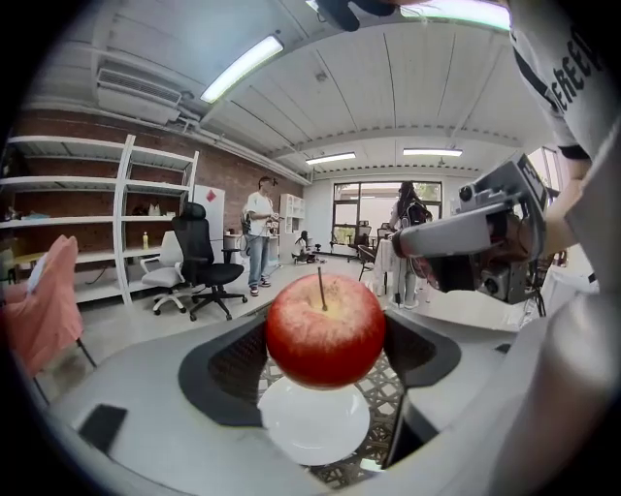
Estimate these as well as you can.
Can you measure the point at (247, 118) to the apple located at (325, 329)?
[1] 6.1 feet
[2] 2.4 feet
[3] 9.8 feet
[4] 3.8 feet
[3]
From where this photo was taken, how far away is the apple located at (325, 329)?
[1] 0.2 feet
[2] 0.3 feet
[2]
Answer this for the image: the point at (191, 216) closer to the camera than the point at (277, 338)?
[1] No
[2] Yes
[1]
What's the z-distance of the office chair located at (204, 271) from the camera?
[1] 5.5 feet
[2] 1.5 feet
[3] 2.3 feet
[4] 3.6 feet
[4]
